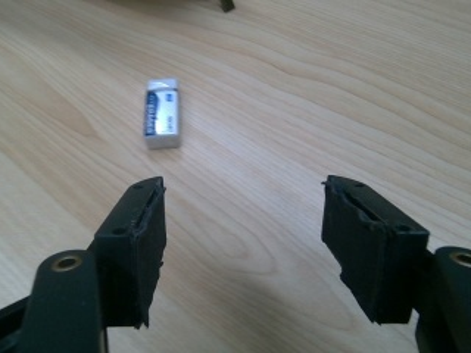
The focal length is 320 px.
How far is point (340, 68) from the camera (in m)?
0.202
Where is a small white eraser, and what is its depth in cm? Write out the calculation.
Pixel: (162, 131)
Opposite edges: (146, 113), (177, 113)
Size in pixels = 177 - 146 = 31 px
Real size: about 1.7 cm
Depth = focal length * real size / size in pixels = 320 * 1.7 / 31 = 17.5 cm
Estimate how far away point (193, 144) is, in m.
0.173
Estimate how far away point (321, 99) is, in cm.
18.9
